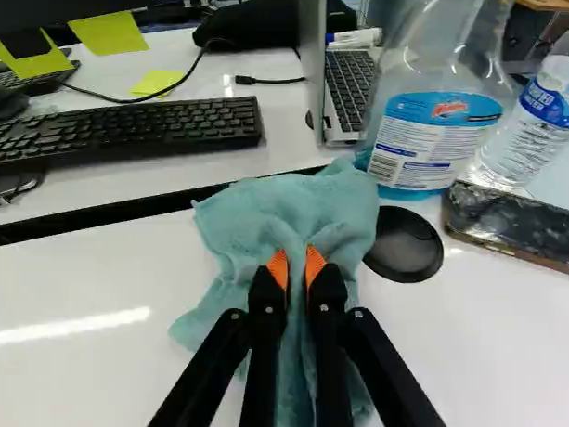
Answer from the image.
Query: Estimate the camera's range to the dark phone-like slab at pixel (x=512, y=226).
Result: ~0.216 m
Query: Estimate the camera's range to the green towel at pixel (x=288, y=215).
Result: ~0.174 m
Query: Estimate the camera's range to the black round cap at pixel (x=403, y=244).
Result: ~0.221 m
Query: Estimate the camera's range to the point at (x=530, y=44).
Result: ~1.625 m
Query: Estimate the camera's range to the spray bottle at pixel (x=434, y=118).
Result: ~0.175 m
